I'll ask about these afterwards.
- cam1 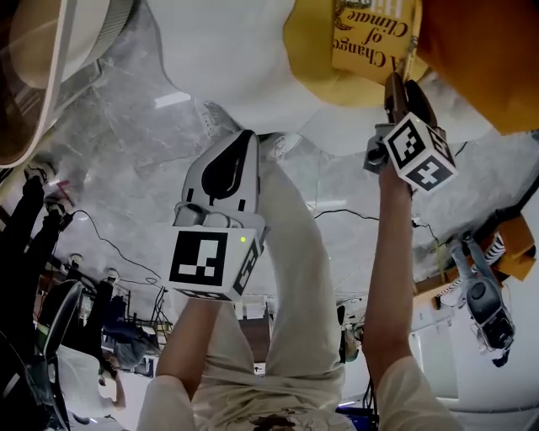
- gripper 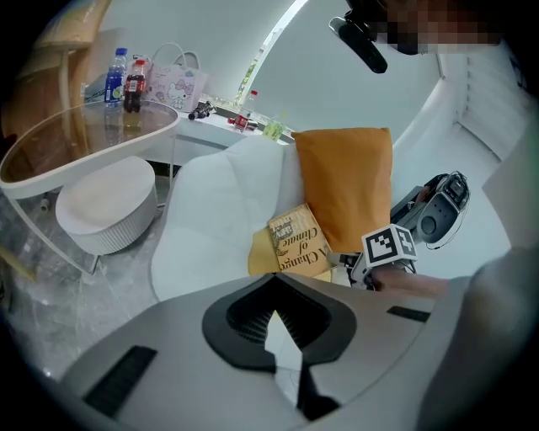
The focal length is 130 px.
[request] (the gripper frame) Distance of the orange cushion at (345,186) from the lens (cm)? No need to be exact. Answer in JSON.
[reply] {"value_cm": 37}
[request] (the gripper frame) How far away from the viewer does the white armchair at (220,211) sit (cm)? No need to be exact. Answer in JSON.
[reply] {"value_cm": 28}
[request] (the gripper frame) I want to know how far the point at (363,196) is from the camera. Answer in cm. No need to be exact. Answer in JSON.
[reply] {"value_cm": 36}
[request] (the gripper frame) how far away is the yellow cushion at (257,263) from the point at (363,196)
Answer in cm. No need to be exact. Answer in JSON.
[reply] {"value_cm": 40}
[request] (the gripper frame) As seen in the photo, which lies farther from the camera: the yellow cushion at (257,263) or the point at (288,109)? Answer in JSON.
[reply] {"value": "point at (288,109)"}
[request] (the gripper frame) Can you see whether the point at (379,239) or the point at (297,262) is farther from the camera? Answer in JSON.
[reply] {"value": "point at (297,262)"}
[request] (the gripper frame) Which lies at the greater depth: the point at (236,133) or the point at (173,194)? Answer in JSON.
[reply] {"value": "point at (236,133)"}
